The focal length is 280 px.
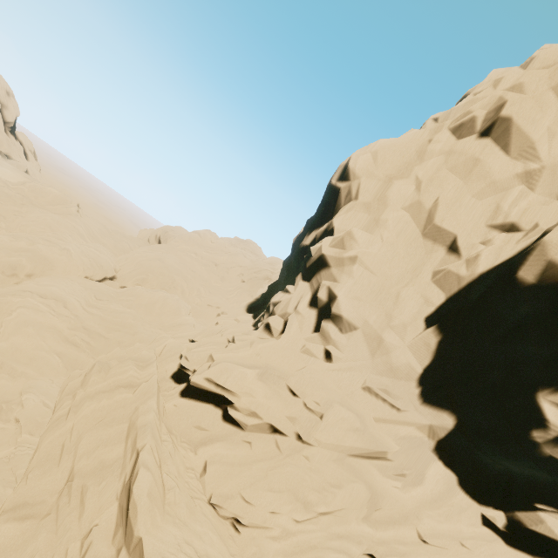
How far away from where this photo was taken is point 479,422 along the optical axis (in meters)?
11.5

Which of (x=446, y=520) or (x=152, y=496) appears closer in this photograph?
(x=152, y=496)

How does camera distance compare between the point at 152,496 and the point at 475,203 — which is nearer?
the point at 152,496

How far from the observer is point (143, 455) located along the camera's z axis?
26.0 feet

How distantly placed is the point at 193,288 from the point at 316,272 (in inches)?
1314

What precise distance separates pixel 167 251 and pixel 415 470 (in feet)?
139

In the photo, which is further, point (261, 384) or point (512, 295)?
point (261, 384)

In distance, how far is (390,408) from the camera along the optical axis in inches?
468

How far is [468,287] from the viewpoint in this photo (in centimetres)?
1019

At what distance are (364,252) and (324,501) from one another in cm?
943

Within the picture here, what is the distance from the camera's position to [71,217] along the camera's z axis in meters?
41.3

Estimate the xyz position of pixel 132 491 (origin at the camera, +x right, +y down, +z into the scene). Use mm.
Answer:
(-3881, 5609, 7371)

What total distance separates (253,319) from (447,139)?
14.2m

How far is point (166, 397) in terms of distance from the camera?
483 inches

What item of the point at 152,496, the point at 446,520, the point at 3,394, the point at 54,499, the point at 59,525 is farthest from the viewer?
the point at 3,394

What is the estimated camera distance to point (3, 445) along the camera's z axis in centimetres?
2092

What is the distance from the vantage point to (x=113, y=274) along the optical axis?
37.5 meters

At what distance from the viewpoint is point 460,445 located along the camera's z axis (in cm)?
1234

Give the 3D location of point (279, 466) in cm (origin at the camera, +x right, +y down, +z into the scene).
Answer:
(2, 699, 1043)

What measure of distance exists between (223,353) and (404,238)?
28.9 feet

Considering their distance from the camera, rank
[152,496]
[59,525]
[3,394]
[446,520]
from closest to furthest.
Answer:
[152,496] → [59,525] → [446,520] → [3,394]

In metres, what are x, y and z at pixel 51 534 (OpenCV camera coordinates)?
(-7.20, 8.06, 8.81)

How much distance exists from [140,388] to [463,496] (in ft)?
49.3
